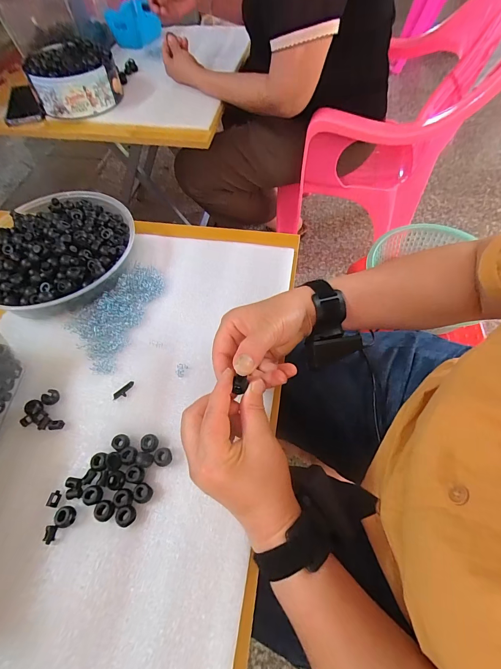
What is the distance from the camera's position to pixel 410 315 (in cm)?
38.0

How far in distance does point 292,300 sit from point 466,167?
53.45 inches

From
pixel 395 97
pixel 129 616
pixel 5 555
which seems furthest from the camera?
pixel 395 97

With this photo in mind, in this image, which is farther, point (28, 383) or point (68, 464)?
point (28, 383)

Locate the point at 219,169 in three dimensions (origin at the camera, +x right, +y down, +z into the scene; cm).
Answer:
(-7.5, -39.2, 78.4)

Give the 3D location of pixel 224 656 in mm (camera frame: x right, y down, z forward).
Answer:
(-20, 251, 258)

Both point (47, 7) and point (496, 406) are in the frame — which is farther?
point (47, 7)

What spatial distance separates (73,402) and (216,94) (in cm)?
68.5

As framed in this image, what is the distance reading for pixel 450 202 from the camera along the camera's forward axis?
1199 millimetres

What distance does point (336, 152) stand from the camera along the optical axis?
2.406 feet

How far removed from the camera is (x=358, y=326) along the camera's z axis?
391 millimetres

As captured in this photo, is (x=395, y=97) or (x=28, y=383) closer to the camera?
(x=28, y=383)

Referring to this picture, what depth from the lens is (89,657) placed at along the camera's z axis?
0.848ft

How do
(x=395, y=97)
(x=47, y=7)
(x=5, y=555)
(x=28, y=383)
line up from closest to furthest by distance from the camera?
1. (x=5, y=555)
2. (x=28, y=383)
3. (x=47, y=7)
4. (x=395, y=97)

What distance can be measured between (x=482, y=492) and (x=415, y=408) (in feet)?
0.51

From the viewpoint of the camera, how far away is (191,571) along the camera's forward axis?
287 mm

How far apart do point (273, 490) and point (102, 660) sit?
18.6 cm

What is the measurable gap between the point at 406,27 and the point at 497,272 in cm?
193.4

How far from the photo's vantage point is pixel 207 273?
46.7 centimetres

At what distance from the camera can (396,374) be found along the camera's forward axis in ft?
1.38

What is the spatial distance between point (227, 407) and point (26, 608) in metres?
0.24

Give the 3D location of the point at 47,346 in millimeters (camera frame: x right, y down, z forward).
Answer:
(-256, 15, 416)

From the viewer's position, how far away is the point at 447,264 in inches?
14.35
